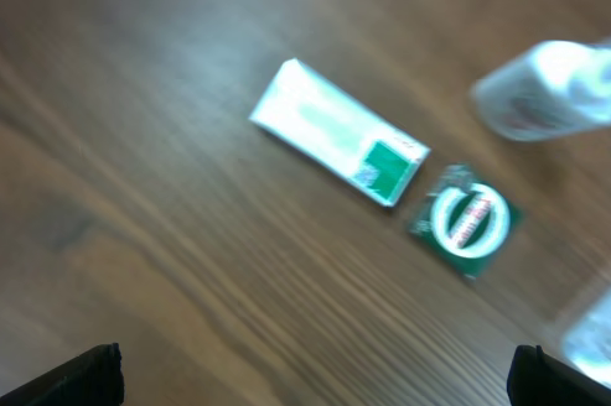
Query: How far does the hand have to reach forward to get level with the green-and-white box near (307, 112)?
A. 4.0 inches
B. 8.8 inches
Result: B.
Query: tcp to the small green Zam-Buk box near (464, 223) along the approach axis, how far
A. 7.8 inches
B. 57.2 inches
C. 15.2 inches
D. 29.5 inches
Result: A.
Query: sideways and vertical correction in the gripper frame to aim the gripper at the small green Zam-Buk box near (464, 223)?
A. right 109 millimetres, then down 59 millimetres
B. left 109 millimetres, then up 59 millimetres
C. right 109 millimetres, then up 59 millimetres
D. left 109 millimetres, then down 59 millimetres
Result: A.
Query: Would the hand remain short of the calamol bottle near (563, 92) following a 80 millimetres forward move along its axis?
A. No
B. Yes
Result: B.
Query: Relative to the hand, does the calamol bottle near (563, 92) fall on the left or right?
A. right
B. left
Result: A.
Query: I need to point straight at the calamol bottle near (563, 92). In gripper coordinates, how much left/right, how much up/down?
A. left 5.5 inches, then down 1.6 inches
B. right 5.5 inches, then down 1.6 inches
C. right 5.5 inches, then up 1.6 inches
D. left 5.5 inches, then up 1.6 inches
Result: C.
